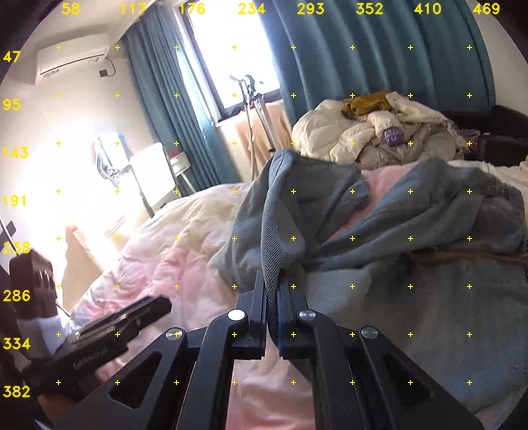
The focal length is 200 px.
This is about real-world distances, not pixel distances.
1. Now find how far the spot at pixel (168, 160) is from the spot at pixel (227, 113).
Roughly 70.4cm
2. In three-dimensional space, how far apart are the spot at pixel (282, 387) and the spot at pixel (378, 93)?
Roughly 121.9cm
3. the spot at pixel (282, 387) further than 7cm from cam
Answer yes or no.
Yes
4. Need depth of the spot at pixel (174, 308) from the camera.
Roughly 30.5cm
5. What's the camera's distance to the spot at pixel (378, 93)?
Roughly 80.6cm
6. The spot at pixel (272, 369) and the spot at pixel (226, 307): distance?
Roughly 12.8cm
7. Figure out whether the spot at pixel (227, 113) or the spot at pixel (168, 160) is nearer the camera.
The spot at pixel (168, 160)
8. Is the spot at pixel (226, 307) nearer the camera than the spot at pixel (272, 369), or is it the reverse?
The spot at pixel (272, 369)
